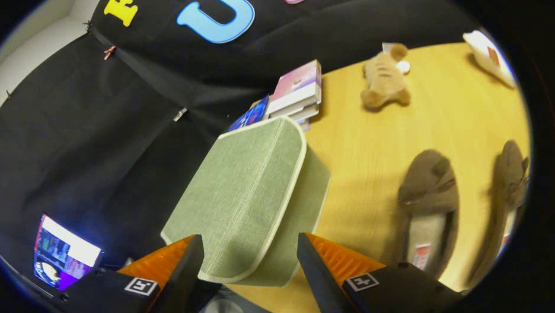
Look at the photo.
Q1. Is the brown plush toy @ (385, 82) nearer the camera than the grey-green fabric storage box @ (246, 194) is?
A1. No.

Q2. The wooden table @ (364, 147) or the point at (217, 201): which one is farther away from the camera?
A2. The wooden table @ (364, 147) is farther.

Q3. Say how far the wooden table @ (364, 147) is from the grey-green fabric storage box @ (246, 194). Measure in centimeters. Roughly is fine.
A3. Estimated: 28 cm.

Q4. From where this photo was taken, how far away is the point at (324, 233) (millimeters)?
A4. It's about 311 mm away.

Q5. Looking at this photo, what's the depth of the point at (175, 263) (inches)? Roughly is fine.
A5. Its depth is about 3 in.

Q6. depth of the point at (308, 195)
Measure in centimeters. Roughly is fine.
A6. 32 cm from the camera.

